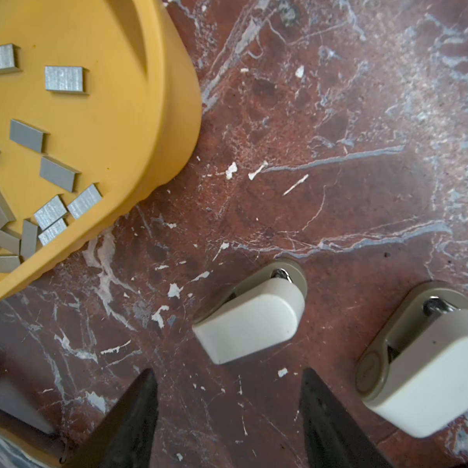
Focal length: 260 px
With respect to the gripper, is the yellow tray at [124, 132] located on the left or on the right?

Left

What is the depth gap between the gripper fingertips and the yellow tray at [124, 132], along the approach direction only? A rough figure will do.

10 cm

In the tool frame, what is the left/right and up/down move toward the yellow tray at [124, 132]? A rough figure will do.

6 cm left, then 7 cm up

